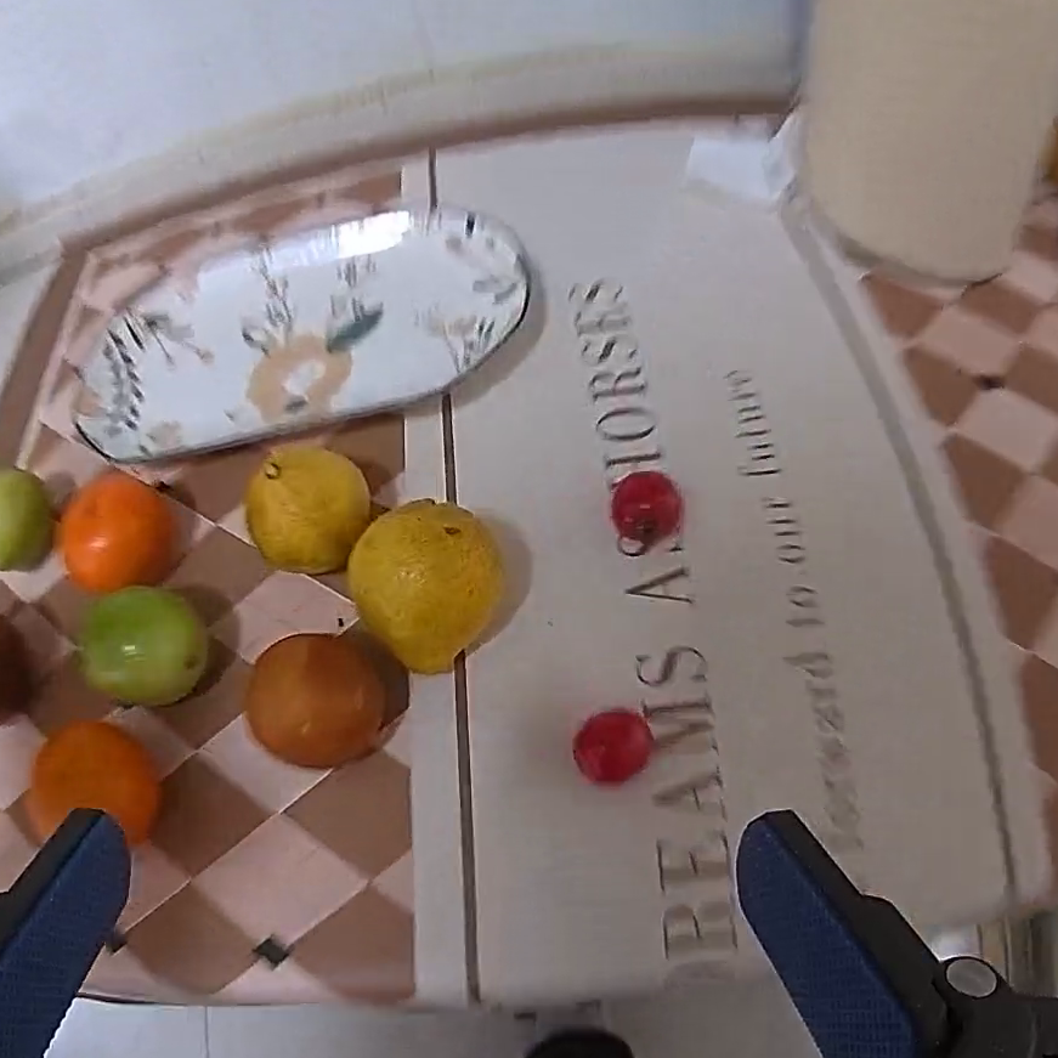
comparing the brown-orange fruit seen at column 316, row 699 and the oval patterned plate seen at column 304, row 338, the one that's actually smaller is the brown-orange fruit.
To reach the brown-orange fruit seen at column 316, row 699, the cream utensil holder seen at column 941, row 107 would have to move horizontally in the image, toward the left.
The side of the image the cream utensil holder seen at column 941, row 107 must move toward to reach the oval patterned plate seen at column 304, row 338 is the left.
